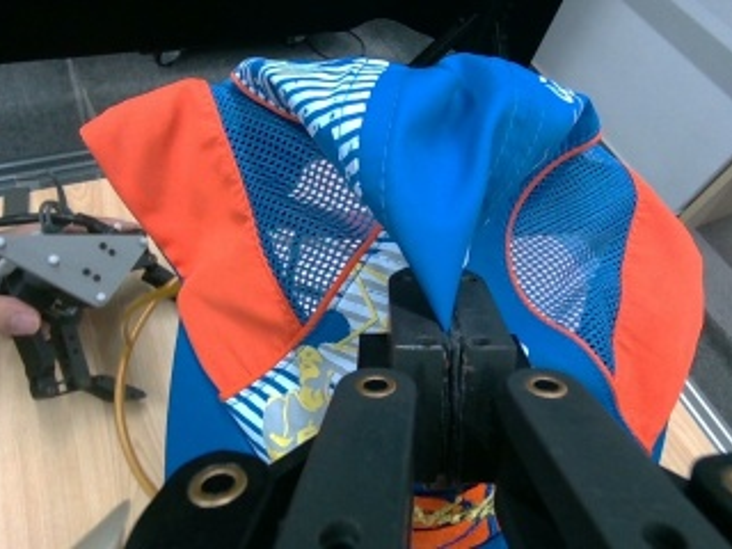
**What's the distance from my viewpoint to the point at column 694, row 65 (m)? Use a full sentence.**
The point at column 694, row 65 is at a depth of 1.209 m.

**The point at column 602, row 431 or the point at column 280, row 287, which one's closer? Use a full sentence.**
Comparing the point at column 280, row 287 with the point at column 602, row 431, the nearer to the camera is the point at column 602, row 431.

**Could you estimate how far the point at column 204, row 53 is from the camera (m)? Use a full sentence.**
The point at column 204, row 53 lies at roughly 1.617 m from the camera.

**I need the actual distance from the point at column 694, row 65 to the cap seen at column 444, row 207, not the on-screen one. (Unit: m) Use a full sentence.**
The segment joining the point at column 694, row 65 and the cap seen at column 444, row 207 has a length of 1.476 m.

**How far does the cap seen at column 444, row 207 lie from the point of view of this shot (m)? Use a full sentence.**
As far as I can tell, the cap seen at column 444, row 207 is 0.094 m from the camera.

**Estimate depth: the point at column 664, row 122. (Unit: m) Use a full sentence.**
The point at column 664, row 122 appears at a camera distance of 1.330 m.

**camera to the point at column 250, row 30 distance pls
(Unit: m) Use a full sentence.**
The camera is separated from the point at column 250, row 30 by 1.529 m.

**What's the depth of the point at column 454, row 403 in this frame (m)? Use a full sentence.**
The point at column 454, row 403 is at a depth of 0.082 m.

